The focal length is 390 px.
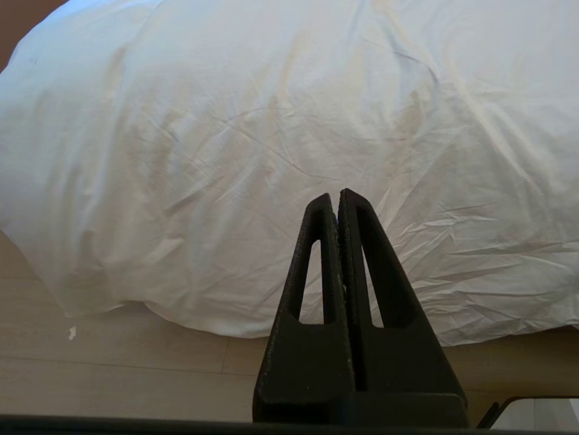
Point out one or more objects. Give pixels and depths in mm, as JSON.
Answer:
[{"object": "floor", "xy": [65, 368], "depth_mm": 817}]

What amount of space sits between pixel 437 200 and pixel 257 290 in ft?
0.81

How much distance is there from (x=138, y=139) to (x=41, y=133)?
129 millimetres

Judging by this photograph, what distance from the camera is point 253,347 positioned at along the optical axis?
2.597 ft

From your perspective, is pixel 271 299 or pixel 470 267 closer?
pixel 470 267

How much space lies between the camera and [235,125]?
44.1 centimetres

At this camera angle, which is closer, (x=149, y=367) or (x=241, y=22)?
(x=241, y=22)

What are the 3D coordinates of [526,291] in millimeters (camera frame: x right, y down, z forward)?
(284, 88, 459)

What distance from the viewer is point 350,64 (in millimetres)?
429

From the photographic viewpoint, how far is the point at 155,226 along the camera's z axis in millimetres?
513

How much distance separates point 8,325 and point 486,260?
986 mm

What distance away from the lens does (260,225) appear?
0.47 m

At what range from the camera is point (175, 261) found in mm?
538

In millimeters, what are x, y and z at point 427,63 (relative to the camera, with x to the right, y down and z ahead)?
(147, -163, 411)

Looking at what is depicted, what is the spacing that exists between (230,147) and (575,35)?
15.32 inches

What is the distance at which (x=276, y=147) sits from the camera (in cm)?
43.9

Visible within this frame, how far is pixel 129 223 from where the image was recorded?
509 mm

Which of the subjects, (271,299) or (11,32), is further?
(11,32)
